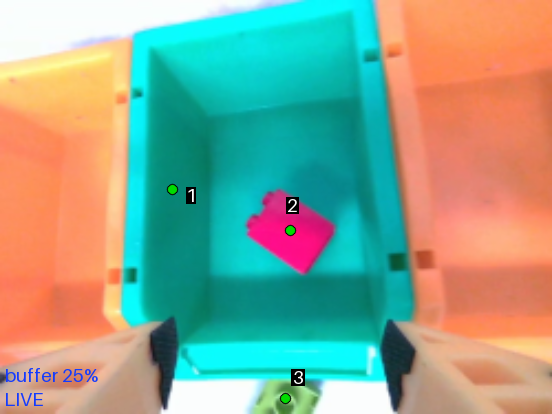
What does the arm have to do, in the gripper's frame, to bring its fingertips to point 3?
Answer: right: 0.005 meters / down: 0.108 meters / forward: 0.058 meters
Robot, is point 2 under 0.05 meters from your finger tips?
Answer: no
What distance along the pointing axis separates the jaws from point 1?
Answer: 0.102 meters
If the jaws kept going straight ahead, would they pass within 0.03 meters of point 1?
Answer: no
